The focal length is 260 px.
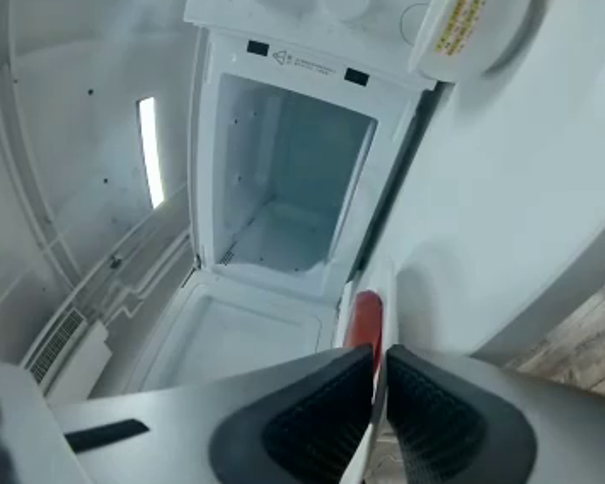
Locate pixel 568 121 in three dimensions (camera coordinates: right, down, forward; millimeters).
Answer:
(81, -39, 47)

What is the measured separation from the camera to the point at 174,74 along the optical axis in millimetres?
3253

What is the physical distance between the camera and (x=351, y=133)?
0.468m

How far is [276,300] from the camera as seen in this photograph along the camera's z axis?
391mm

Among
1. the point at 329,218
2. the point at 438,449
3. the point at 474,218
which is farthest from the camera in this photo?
the point at 329,218

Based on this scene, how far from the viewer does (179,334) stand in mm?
336

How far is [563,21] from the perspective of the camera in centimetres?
4.5

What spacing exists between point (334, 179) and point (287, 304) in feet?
0.935

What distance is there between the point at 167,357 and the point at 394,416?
308mm

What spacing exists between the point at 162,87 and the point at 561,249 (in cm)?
430.0

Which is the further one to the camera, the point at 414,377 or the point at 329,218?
the point at 329,218

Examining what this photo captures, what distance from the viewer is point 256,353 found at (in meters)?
0.344

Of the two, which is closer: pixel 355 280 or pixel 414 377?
pixel 414 377

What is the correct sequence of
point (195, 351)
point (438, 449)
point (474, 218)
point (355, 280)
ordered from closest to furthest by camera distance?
point (438, 449)
point (474, 218)
point (195, 351)
point (355, 280)

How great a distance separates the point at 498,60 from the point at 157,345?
0.430m

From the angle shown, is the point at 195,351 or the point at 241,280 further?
the point at 241,280

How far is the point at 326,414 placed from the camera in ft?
0.257

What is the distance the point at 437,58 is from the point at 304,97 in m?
0.408

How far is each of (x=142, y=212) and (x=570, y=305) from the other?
4.415 meters

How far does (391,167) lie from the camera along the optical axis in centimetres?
25.2

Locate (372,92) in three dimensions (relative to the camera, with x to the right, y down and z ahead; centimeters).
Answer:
(5.9, -14.1, 21.3)

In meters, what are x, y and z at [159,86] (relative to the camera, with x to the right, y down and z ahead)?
(-2.050, -2.012, 3.134)

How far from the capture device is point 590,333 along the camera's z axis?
42.7cm
